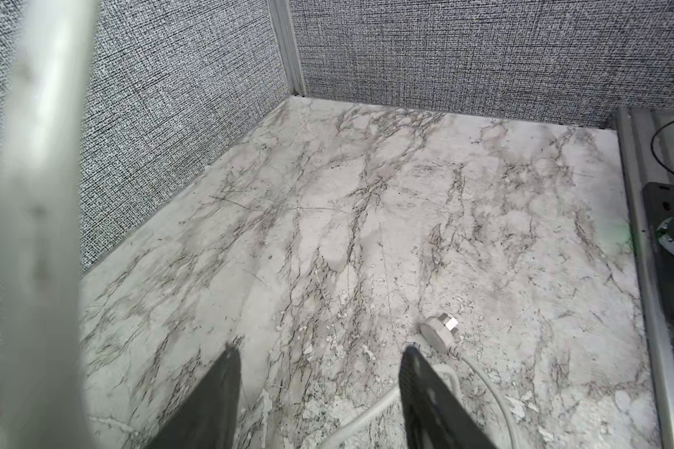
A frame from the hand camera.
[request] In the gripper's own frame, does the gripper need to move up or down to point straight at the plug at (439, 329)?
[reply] Down
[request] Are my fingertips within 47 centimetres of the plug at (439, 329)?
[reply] Yes
